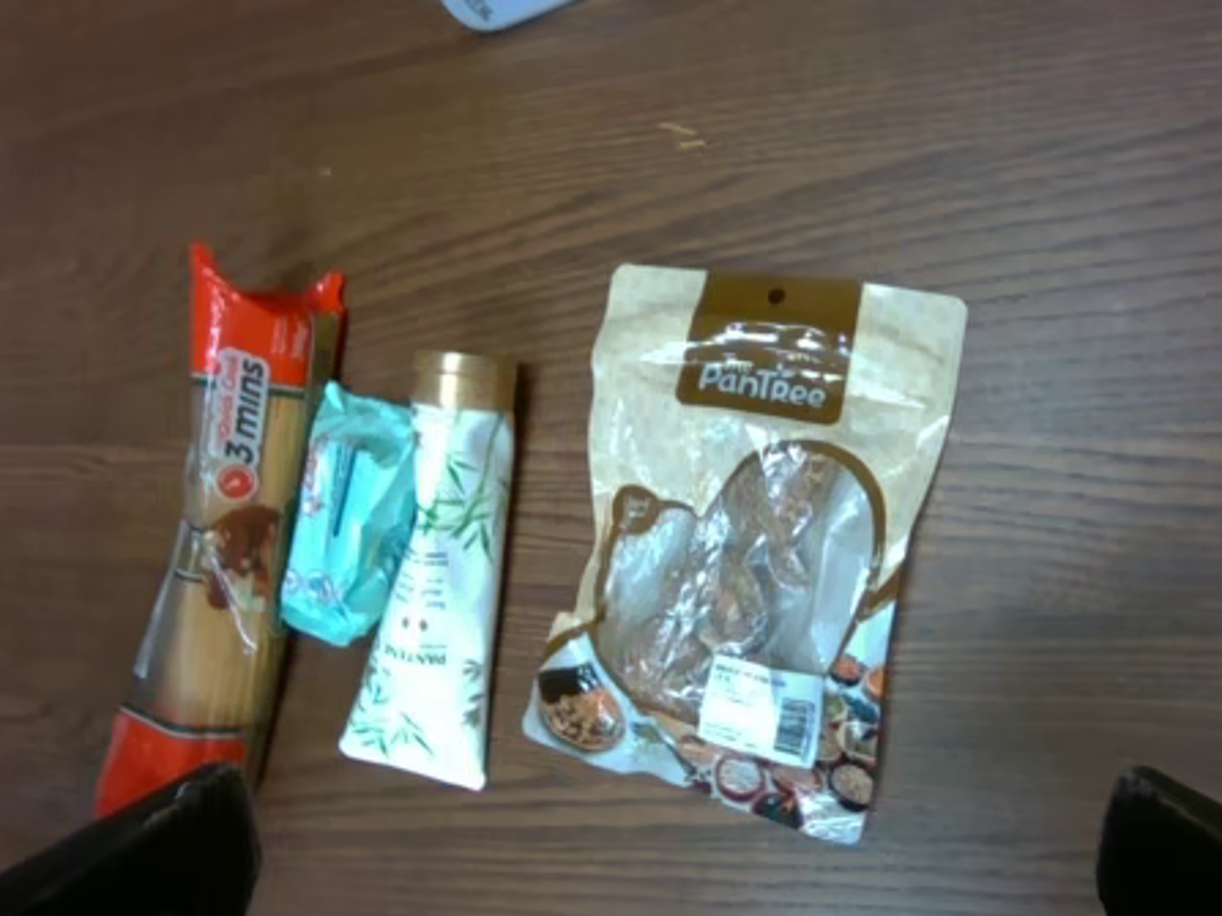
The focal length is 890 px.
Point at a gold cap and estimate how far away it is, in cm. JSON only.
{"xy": [466, 381], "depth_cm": 40.5}
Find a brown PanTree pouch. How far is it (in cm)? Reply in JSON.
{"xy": [775, 378], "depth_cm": 37.5}
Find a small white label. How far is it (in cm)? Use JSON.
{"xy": [764, 701], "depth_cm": 36.4}
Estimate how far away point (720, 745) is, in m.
0.38
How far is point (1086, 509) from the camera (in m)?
0.35
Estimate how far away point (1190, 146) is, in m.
0.34
